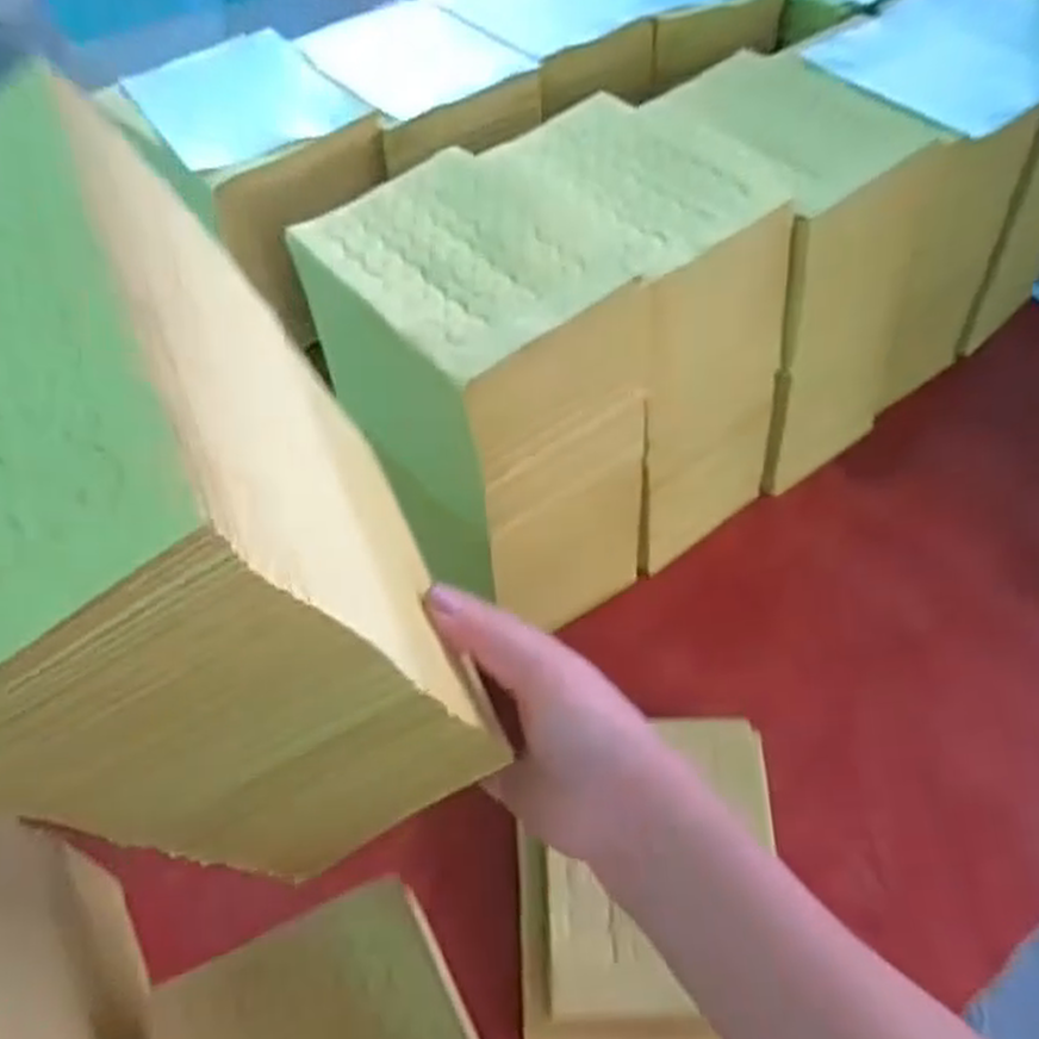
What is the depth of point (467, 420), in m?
0.50
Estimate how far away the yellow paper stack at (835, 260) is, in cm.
65.8
